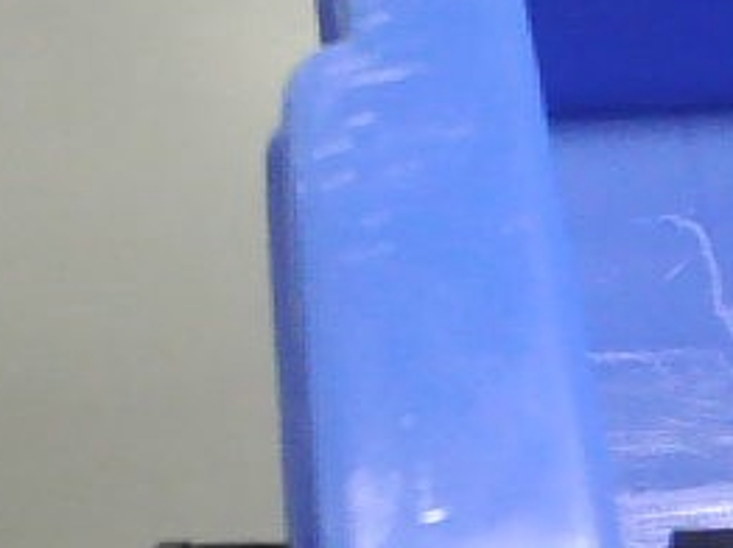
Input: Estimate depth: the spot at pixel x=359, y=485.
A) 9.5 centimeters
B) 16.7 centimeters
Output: A) 9.5 centimeters
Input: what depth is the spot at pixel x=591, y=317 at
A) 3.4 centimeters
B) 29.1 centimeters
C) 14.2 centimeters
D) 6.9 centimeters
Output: B) 29.1 centimeters
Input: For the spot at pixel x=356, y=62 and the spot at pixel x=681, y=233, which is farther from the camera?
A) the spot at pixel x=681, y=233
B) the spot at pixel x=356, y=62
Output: A) the spot at pixel x=681, y=233
